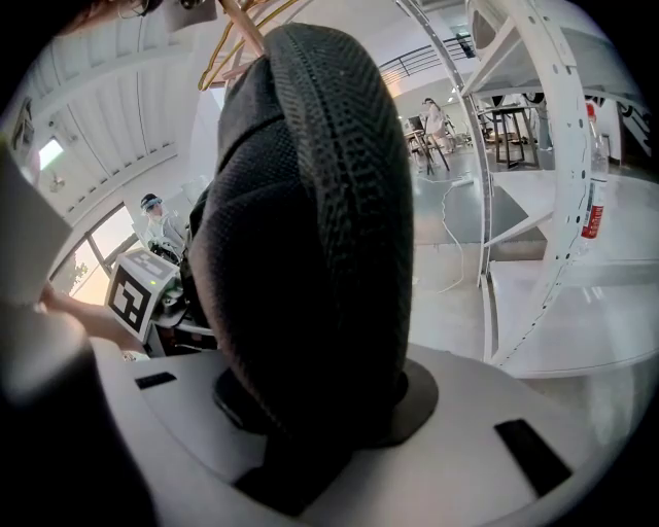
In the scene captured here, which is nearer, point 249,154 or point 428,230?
point 249,154

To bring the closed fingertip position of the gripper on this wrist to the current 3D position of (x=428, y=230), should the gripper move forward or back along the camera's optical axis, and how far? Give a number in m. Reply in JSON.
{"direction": "forward", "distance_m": 0.874}

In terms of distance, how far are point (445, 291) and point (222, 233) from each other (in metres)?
1.136

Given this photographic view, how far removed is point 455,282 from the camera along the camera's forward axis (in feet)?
2.755

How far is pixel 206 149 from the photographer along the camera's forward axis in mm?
2264

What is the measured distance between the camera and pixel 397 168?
0.055 m

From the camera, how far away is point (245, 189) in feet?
0.204

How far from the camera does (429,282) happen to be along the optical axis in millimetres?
970

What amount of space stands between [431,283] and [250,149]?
1192 millimetres

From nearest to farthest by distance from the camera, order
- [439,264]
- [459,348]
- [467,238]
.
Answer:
[459,348] < [467,238] < [439,264]

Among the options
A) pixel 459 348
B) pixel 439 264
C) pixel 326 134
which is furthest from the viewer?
pixel 439 264

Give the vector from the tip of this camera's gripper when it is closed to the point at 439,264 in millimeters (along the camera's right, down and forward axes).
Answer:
(704, -16, 759)

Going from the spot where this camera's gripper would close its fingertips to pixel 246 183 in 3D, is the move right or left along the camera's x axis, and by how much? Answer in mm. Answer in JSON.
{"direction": "left", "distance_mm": 31}

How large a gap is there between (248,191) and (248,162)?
0.016 meters

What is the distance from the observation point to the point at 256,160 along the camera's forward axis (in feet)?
0.201

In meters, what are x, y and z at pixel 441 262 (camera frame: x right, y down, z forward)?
(0.704, 0.030, 0.854)

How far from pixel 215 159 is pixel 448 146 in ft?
17.573

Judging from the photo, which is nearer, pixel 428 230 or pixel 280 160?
pixel 280 160

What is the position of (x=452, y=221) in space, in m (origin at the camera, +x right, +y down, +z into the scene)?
(0.871, -0.258, 0.914)

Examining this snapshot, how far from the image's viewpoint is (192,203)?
2.035 meters

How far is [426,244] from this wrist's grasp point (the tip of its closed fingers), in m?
0.997

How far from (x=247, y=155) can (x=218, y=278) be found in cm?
5.9

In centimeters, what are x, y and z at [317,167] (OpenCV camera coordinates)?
(-0.5, -3.7, 5.8)

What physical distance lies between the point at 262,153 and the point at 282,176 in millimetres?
16

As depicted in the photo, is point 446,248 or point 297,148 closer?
point 297,148

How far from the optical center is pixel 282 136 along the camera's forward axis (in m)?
0.059

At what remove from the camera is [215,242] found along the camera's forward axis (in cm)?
6.1
